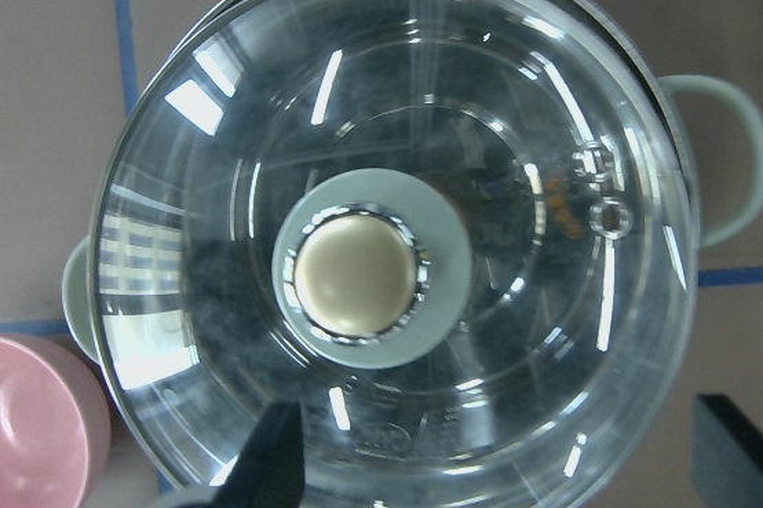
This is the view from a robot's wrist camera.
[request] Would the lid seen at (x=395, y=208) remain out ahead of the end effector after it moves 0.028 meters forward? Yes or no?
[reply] yes
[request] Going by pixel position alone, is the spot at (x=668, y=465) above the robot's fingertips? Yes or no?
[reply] no
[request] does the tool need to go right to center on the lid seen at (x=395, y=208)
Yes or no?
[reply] no
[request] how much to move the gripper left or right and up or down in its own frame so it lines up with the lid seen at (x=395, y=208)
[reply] left: 0.027 meters, up: 0.045 meters
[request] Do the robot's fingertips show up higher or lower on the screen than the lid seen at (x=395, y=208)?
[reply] lower
